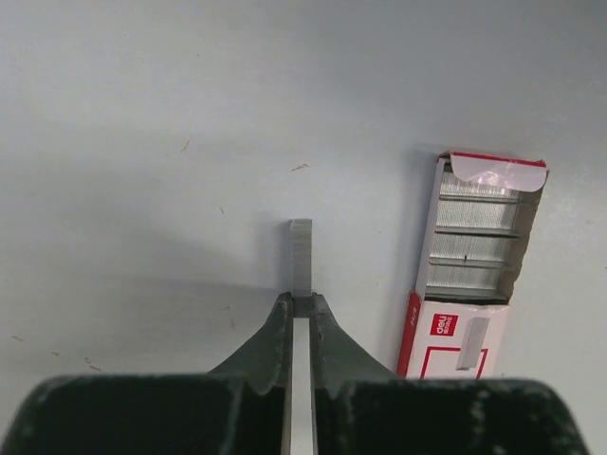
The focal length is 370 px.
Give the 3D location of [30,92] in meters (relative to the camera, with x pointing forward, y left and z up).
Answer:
(0.116, 0.087, 0.044)

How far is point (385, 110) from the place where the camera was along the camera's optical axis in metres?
0.128

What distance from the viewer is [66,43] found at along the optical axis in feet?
0.369

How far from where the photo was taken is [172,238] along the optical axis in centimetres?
13.6

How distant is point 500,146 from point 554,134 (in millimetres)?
21

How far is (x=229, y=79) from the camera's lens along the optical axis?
120 mm

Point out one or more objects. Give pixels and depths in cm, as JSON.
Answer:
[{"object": "staples", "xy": [301, 248], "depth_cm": 14.2}, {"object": "box", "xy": [471, 285], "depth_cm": 15.5}]

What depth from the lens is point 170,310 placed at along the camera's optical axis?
14.5 centimetres

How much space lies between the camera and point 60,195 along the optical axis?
0.416 feet

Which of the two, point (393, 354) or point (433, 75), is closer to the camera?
point (433, 75)

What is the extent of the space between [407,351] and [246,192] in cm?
9.7

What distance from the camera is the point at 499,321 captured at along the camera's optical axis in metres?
0.161

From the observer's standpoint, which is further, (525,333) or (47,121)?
(525,333)

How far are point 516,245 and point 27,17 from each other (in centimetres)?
18.7

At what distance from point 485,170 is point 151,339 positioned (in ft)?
0.474

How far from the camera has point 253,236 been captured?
0.455 ft

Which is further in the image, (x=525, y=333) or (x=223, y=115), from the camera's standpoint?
(x=525, y=333)

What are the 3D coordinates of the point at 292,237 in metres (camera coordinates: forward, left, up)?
(0.140, 0.005, -0.003)
